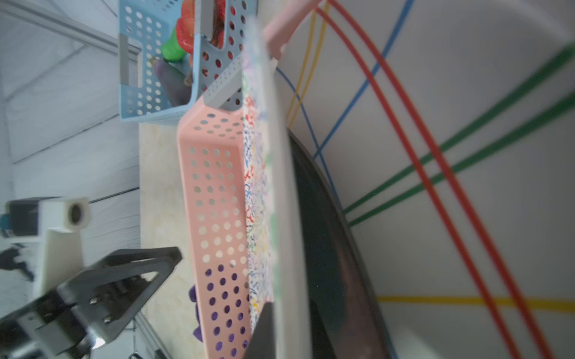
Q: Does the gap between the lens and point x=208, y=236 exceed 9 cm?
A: Yes
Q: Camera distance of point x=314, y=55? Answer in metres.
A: About 0.098 m
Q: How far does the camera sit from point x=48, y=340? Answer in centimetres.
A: About 15.6 cm
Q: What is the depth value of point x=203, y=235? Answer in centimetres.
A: About 22.7 cm
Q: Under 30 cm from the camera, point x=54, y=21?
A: No
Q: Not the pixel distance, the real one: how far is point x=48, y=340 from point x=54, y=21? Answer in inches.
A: About 24.6 in
